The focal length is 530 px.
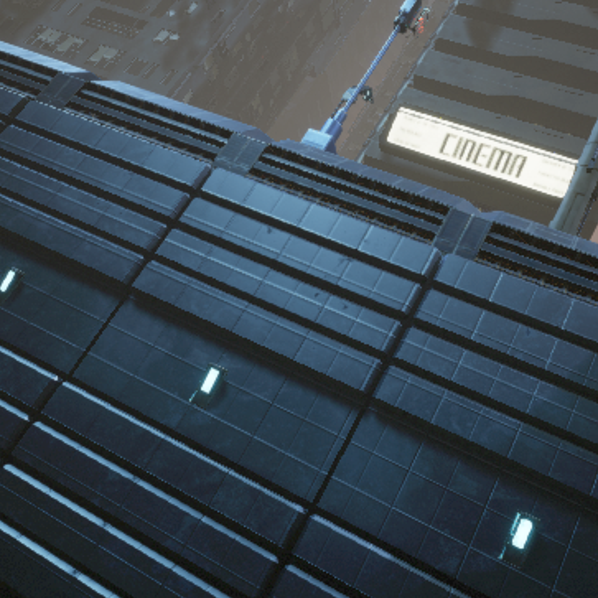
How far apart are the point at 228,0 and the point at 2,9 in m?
17.0

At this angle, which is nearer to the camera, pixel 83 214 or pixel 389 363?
pixel 389 363

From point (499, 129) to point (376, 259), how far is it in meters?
19.5

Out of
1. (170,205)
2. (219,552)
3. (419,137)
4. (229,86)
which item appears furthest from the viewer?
(229,86)

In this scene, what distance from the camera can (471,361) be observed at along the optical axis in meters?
9.79

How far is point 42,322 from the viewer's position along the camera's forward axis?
12.6 m

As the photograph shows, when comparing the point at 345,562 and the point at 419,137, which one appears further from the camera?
the point at 419,137

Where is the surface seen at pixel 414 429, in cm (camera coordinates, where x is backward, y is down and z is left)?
(-962, 250, -221)

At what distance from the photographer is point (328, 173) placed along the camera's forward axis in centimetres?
1339

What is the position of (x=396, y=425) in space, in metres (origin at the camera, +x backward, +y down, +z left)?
(-9.73, 2.45, -1.88)

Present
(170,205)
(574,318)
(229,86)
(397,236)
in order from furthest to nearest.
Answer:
(229,86) → (170,205) → (397,236) → (574,318)

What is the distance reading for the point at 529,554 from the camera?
26.8 feet

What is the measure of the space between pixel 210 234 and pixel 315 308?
3.20 metres

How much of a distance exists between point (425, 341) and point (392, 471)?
2.63 meters

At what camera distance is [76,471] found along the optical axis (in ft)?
34.3

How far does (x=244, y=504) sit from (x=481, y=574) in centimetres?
437

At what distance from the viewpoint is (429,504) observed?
8.91m

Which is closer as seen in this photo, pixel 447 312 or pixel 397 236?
pixel 447 312

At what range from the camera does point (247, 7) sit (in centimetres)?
4107

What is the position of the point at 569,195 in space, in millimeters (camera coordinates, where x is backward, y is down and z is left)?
(-14314, -2858, -7564)

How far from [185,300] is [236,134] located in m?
5.04

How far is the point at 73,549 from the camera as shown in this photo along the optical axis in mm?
9745

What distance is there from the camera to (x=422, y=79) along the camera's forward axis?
98.3ft
